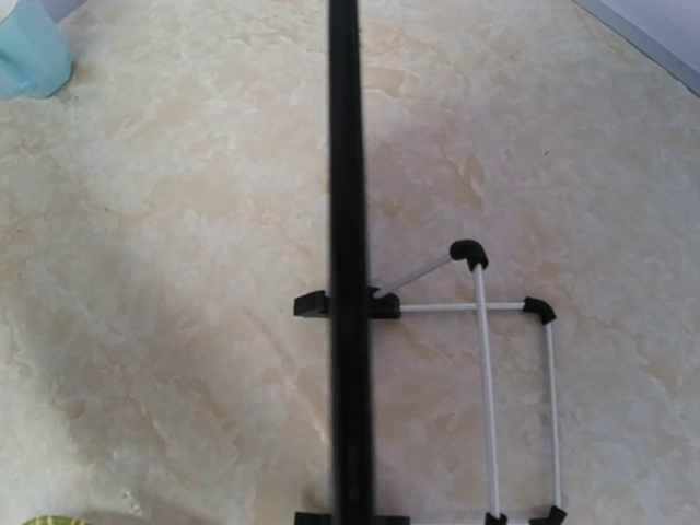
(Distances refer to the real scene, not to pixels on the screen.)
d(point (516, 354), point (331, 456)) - 15 cm
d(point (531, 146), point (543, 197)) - 5 cm
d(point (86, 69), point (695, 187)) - 57 cm
